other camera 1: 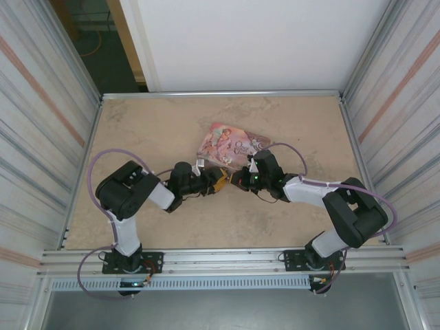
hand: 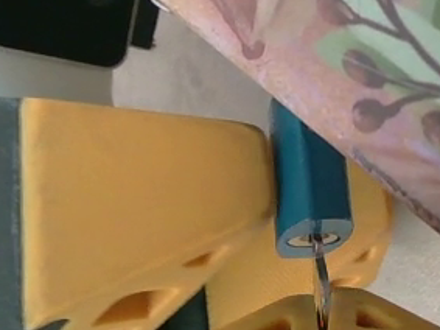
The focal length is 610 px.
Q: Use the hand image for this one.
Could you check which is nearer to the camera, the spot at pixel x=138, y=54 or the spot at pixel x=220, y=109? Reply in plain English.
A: The spot at pixel x=220, y=109 is closer.
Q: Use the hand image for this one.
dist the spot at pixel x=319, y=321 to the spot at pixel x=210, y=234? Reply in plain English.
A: About 0.025 m, straight-line.
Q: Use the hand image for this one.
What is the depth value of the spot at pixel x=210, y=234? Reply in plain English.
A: About 0.101 m.
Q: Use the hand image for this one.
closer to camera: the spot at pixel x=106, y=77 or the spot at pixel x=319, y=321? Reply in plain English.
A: It's the spot at pixel x=319, y=321.
